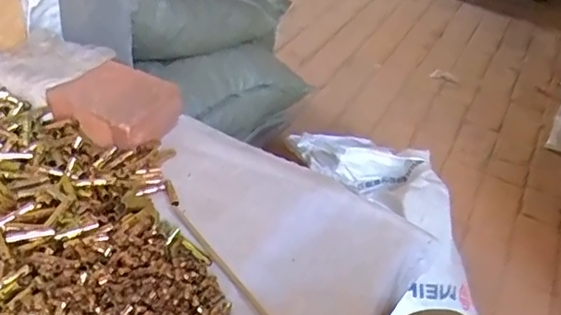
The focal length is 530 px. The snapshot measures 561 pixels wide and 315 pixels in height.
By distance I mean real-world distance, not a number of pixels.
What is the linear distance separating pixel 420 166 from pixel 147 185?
0.755 m

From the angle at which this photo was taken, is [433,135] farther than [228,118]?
Yes

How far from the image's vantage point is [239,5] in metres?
1.077

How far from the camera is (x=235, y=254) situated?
523mm

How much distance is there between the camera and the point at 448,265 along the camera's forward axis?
3.304 ft

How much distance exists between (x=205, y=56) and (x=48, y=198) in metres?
0.596

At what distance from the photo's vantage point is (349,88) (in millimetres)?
1649

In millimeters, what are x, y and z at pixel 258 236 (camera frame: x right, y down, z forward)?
(-22, 80, 540)

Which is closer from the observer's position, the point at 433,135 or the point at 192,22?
the point at 192,22

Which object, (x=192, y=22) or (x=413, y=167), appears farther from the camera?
(x=413, y=167)

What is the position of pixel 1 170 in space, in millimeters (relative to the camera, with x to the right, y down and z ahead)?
(-293, 13, 561)

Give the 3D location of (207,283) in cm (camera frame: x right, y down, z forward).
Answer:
(-6.8, 11.8, 49.8)

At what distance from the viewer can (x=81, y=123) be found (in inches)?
24.46

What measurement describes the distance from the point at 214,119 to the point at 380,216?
1.929 feet

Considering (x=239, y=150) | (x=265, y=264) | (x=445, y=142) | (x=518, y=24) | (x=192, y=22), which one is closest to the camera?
(x=265, y=264)

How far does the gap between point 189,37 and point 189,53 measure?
0.110 feet

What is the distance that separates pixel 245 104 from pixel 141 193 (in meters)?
0.619

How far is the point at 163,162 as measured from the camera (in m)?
0.623

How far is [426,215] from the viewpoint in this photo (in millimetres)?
1070

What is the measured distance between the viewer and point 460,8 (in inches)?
81.11

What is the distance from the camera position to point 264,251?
1.735 ft

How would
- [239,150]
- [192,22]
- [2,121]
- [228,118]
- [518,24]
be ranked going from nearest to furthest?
[2,121]
[239,150]
[192,22]
[228,118]
[518,24]

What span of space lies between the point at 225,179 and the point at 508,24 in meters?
1.643
